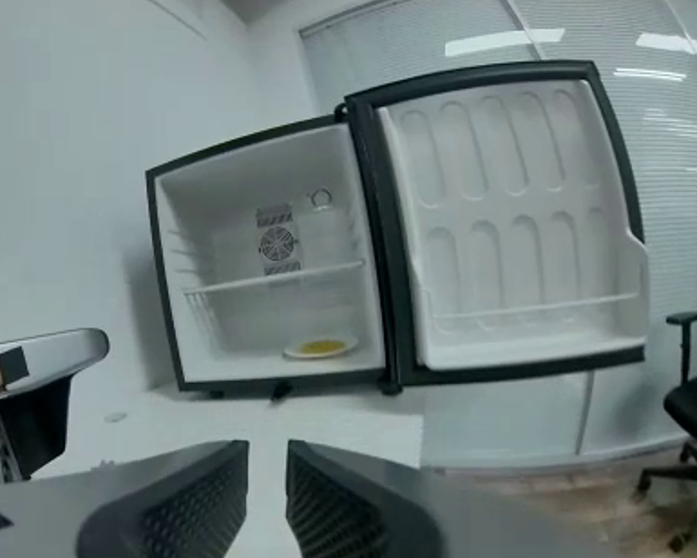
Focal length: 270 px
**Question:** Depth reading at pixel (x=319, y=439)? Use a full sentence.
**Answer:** The camera sees pixel (x=319, y=439) at a depth of 328mm.

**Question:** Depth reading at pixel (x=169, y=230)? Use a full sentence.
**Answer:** The camera sees pixel (x=169, y=230) at a depth of 459mm.

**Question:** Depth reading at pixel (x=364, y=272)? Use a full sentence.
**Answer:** The camera sees pixel (x=364, y=272) at a depth of 493mm.

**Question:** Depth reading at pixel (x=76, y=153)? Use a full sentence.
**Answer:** The camera sees pixel (x=76, y=153) at a depth of 407mm.

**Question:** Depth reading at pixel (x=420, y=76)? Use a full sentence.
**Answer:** The camera sees pixel (x=420, y=76) at a depth of 383mm.

